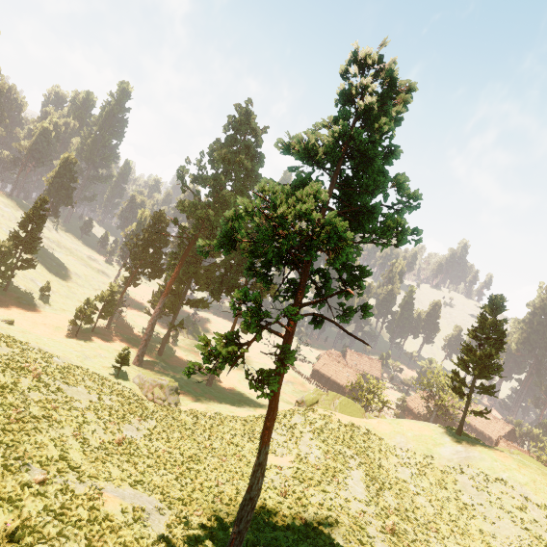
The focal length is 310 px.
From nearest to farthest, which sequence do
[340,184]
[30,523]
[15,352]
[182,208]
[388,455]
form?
[30,523]
[340,184]
[15,352]
[388,455]
[182,208]

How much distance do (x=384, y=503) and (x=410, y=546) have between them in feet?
16.2

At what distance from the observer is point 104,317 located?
5153 centimetres

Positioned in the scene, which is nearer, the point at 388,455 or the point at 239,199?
the point at 239,199

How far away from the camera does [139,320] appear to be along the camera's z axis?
7567 centimetres

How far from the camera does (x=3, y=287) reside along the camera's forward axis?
45.8 metres

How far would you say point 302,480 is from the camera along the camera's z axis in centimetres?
2358

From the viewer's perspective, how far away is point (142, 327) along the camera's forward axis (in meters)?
69.8

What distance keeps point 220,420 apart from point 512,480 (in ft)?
92.0

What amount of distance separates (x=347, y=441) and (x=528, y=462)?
61.8 ft

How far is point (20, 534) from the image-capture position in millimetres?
10188

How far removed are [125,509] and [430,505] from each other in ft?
81.2

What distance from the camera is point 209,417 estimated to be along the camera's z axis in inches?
1349

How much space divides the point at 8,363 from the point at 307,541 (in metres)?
22.2

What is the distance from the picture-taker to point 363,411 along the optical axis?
3989 centimetres

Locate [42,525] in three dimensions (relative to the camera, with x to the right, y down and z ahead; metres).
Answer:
(-7.90, 8.59, 10.89)

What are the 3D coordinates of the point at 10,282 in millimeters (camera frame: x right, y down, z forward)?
(-42433, 1333, 49625)

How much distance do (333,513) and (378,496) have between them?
746cm

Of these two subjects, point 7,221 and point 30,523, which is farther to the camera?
point 7,221

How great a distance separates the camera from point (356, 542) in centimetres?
1686

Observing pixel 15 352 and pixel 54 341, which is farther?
pixel 54 341

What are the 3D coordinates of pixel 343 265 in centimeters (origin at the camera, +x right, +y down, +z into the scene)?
(335, -44, 1480)

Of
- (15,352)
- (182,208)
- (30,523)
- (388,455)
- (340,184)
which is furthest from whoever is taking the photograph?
(182,208)
